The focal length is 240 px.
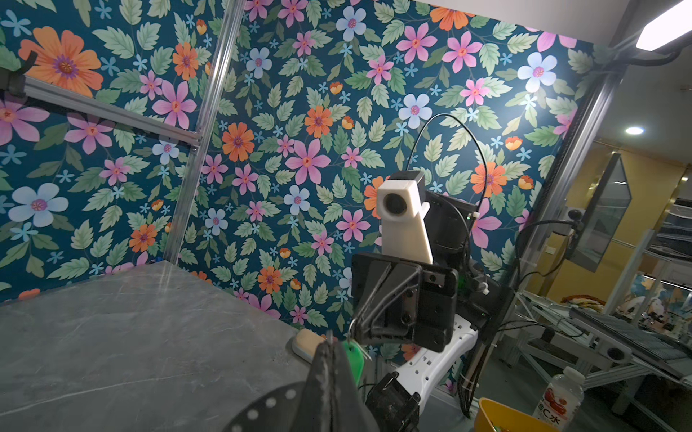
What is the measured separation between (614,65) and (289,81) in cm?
80.1

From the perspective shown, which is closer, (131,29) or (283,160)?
(131,29)

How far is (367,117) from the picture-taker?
2.315 feet

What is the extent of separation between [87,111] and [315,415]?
692mm

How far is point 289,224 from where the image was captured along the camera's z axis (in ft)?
2.578

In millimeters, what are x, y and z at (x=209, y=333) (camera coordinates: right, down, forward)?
(-297, 260, 586)

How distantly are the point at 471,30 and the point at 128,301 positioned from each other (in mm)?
1073

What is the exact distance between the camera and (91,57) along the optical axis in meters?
0.490

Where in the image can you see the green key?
(353, 355)

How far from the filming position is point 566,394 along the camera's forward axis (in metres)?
0.638

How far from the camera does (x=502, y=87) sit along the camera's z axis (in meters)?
0.623

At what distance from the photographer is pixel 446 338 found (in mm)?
210

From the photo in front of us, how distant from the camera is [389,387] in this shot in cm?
41.4

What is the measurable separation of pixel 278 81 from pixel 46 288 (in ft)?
2.499

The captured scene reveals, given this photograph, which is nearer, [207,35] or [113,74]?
[113,74]

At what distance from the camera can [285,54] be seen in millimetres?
744

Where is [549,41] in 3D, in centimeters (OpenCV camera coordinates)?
(53.4, -40.7, 59.3)
